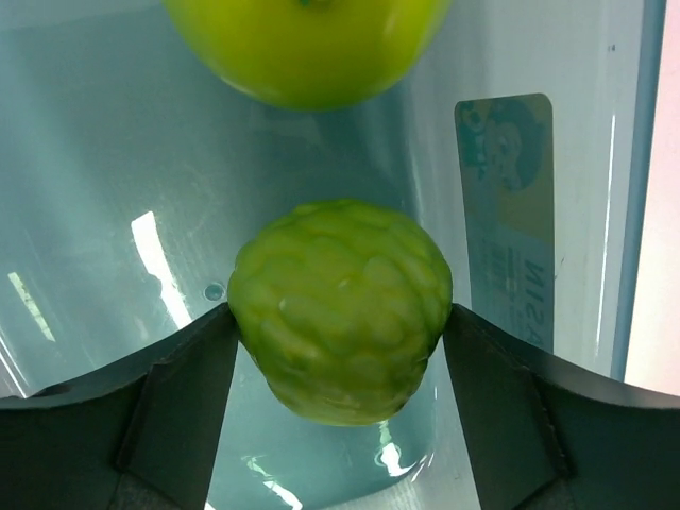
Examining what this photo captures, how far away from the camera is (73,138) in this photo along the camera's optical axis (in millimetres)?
154

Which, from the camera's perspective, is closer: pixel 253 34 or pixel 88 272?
pixel 253 34

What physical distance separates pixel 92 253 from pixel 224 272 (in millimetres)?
53

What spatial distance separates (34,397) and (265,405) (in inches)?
5.81

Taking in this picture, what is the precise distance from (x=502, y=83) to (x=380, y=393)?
0.130 m

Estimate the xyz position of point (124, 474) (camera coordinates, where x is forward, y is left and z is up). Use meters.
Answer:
(0.072, 0.039, -0.038)

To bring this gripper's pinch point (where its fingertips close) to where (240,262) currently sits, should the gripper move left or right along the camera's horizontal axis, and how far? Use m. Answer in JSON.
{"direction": "left", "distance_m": 0.030}

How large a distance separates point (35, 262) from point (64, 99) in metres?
0.067

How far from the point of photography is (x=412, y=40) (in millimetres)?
100

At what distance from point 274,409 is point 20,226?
0.449ft

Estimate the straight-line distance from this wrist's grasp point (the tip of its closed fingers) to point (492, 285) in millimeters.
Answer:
56

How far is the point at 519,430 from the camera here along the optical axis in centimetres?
8.6

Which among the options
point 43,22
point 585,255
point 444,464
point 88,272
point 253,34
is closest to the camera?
point 253,34

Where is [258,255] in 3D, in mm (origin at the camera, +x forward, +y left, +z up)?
(123, 25, 1)

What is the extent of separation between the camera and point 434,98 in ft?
0.534

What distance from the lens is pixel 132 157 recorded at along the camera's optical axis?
0.159m

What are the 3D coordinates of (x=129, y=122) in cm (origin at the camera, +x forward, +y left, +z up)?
(15.4, 8.0, 5.1)

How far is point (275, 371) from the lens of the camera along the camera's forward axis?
121 millimetres

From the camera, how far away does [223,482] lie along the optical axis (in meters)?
0.223

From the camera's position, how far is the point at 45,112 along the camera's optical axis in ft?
0.490

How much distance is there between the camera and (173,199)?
16.6cm

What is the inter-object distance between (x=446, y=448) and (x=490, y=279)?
0.127 m

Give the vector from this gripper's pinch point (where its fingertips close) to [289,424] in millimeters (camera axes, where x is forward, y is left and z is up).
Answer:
(65, 27, -66)

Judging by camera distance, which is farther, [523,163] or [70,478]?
[523,163]

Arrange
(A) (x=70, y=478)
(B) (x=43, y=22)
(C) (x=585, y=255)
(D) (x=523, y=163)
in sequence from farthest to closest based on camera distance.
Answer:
(C) (x=585, y=255)
(B) (x=43, y=22)
(D) (x=523, y=163)
(A) (x=70, y=478)

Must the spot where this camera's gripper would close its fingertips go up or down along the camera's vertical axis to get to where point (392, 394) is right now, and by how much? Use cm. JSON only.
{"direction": "down", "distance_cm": 2.0}

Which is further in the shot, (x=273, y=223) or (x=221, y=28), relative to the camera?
(x=273, y=223)
